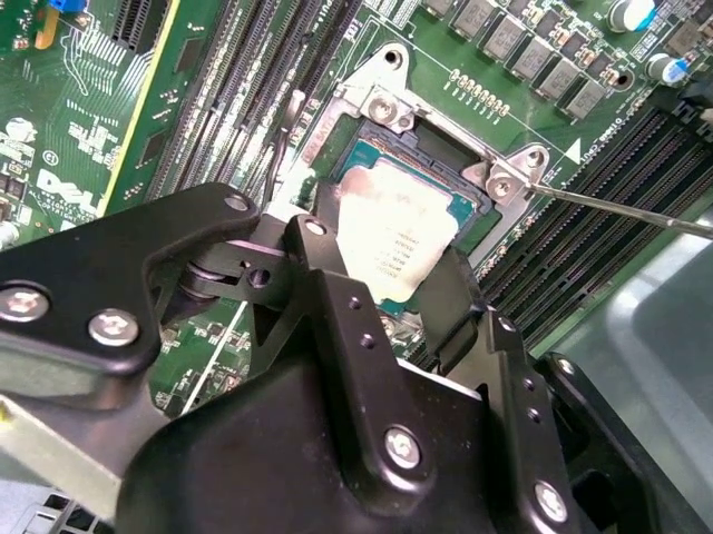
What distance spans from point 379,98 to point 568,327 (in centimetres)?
11.8

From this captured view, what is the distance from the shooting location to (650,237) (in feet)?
0.51

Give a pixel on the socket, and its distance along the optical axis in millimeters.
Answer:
(384, 106), 134 millimeters

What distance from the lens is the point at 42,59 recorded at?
0.442 feet

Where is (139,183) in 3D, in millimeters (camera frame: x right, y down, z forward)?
(-68, -25, 138)

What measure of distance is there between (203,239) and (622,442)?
0.338 feet

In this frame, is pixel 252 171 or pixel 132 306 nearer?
pixel 132 306

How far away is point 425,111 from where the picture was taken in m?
0.13

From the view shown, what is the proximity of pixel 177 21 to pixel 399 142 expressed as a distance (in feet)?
0.23

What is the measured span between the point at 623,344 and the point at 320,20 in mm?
151

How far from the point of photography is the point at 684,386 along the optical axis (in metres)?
0.14

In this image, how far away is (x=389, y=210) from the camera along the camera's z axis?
0.479ft

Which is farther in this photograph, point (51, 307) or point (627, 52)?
point (627, 52)

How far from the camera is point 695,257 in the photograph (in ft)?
0.51

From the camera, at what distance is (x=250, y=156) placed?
146mm

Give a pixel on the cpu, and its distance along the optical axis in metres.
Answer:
(391, 229), 0.149 metres

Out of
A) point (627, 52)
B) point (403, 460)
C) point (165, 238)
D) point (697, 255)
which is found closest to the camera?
point (403, 460)

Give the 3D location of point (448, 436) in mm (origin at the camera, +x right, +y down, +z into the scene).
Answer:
(17, 32, 80)

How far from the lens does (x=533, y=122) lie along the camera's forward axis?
0.14 metres
